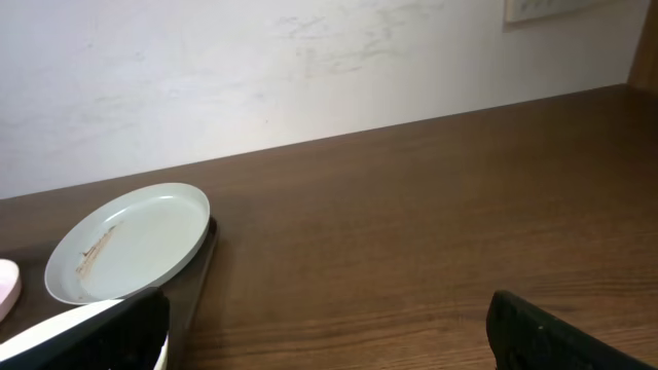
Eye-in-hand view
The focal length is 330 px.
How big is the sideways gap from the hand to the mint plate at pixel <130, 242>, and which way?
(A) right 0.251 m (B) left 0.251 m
B
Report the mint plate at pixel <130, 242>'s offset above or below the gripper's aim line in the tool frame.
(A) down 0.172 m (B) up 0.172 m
A
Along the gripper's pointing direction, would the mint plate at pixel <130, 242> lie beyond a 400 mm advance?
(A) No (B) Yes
A
